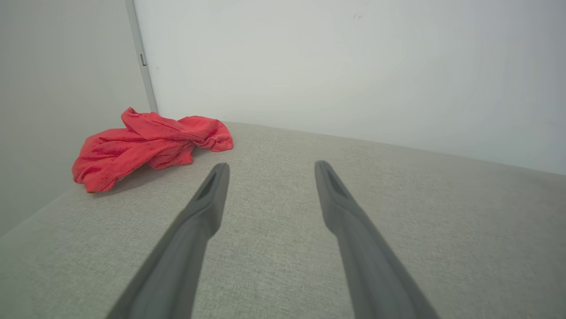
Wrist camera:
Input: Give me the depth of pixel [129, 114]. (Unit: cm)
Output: 32.3 centimetres
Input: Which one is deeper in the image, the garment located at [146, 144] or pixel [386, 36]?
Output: Pixel [386, 36]
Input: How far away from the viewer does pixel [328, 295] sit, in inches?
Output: 7.5 inches
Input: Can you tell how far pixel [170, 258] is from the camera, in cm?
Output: 6.0 centimetres
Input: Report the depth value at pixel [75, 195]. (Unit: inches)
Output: 11.3 inches
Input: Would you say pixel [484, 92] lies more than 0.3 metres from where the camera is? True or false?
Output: True
